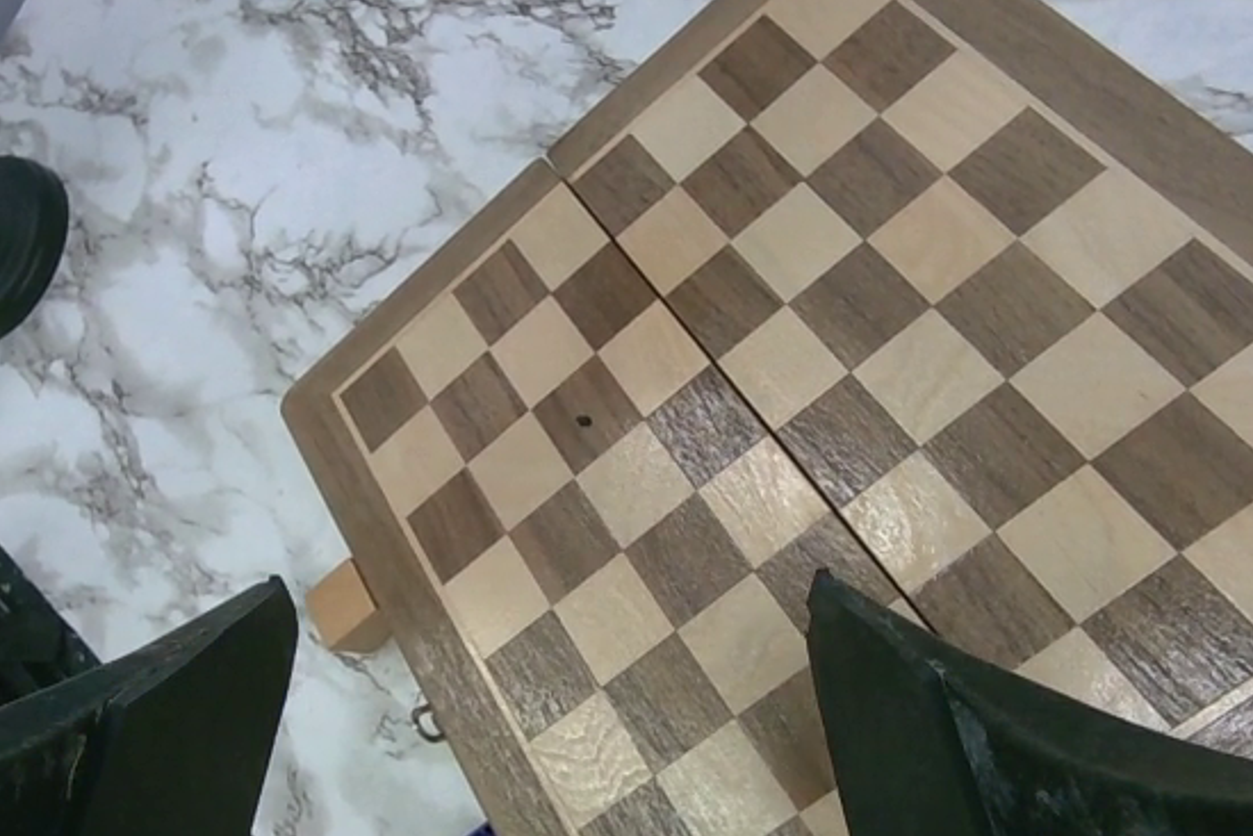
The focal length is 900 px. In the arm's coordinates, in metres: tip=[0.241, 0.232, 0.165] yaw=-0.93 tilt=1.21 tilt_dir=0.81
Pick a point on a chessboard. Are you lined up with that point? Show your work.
Chessboard: pixel (807, 279)
Going straight down, the gripper lands at: (741, 670)
Offset right in the image ~ 0.030 m
Offset up in the image ~ 0.117 m
Image right, in the arm's axes = (cos(yaw), sin(yaw)) = (cos(-0.93), sin(-0.93)) = (0.598, -0.802)
Image up, in the arm's axes = (-sin(yaw), cos(yaw)) = (0.802, 0.598)
Move = offset right * image right + offset up * image up = 0.030 * (0.598, -0.802) + 0.117 * (0.802, 0.598) = (0.112, 0.046) m
New position = tip + move = (0.241, 0.232) + (0.112, 0.046) = (0.353, 0.278) m
Length of the move = sqrt(0.112**2 + 0.046**2) = 0.121 m
Lined up (within 0.02 m)? 0.121 >= 0.02, so no
